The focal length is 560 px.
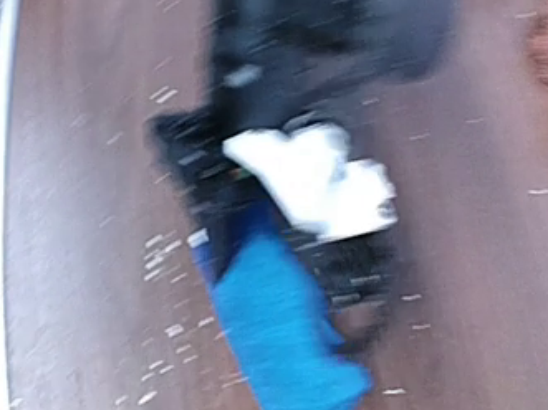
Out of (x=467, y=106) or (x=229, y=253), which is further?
(x=467, y=106)

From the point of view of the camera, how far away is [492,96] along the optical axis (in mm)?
462

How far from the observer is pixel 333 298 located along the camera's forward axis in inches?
9.41

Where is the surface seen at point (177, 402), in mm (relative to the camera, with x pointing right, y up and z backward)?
(-59, -124, -333)

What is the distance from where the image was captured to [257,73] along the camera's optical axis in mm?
261

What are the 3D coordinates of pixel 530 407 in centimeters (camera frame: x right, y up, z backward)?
(18.6, -14.7, -36.0)

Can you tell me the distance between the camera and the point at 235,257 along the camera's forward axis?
330 mm

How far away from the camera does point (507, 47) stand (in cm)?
48.9

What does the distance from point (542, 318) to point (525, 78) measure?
0.730 ft

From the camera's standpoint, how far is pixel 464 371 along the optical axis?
1.199ft

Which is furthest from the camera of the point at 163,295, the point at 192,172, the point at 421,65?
the point at 163,295

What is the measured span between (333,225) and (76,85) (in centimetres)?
26.5

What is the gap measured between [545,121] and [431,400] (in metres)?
0.268

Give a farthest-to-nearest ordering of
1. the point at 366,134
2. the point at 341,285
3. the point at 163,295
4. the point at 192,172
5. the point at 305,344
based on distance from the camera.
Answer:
the point at 366,134 > the point at 163,295 > the point at 305,344 > the point at 192,172 > the point at 341,285

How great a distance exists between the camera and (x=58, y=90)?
0.405m

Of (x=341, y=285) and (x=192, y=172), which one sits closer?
(x=341, y=285)

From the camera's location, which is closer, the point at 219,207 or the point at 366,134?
the point at 219,207

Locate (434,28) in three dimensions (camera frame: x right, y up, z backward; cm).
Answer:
(6.4, 6.9, -20.8)

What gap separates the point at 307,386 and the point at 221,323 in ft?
0.212

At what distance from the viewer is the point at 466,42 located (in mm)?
482

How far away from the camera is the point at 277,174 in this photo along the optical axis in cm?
25.2

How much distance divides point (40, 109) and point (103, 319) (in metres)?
0.169

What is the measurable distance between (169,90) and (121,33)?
70 mm
